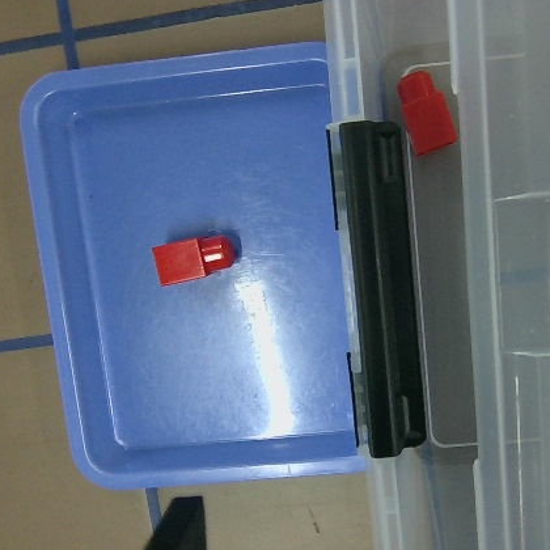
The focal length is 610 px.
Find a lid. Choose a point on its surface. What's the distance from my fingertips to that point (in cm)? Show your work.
Where the fingertips would meet: at (394, 500), depth ≈ 16.0 cm
Lid: at (208, 379), depth ≈ 50.5 cm
Forward = object depth − fingertip depth = 50.5 − 16.0 = 34.5 cm
Right of the fingertips ≈ -12.9 cm
Down from the fingertips ≈ 2.5 cm
Straight-line distance = √(forward² + right² + down²) = √(34.5² + (-12.9)² + 2.5²) = 36.9 cm
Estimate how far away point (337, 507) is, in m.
0.515
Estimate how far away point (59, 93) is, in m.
0.462
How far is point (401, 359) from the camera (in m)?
0.328
